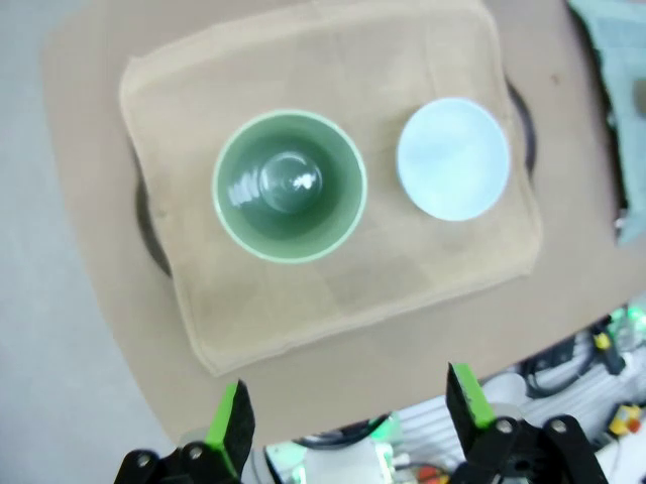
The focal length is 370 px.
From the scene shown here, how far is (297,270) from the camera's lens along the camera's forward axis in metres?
0.377

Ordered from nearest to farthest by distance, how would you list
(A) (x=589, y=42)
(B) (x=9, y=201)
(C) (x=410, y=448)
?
(A) (x=589, y=42)
(C) (x=410, y=448)
(B) (x=9, y=201)

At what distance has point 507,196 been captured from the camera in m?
0.372

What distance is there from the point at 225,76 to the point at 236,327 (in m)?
0.260

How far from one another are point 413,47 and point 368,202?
172mm

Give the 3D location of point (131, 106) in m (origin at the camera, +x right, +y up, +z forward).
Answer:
(-0.194, 0.143, 0.319)

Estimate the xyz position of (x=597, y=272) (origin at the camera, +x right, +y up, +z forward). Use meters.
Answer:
(0.394, -0.036, 0.423)

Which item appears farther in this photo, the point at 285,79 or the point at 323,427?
the point at 323,427

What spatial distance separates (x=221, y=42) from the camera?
0.320 metres

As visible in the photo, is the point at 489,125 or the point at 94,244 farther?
the point at 94,244

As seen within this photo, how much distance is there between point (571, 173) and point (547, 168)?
0.044m

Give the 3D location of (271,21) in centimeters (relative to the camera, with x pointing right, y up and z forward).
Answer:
(-5.2, 22.8, 32.0)

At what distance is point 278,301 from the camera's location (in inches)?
14.96

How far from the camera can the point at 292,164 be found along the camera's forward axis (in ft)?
1.116

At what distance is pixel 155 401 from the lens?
1.320ft

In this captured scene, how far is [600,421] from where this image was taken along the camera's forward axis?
0.705 meters

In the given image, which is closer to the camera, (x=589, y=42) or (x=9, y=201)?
(x=589, y=42)

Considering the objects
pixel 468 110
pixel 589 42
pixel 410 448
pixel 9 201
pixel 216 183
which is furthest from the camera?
pixel 9 201

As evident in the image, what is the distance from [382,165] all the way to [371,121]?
0.151 feet

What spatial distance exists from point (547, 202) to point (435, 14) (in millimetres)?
257

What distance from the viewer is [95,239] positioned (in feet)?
1.156

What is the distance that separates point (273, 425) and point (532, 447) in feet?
1.323

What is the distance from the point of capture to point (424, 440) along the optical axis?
2.076ft
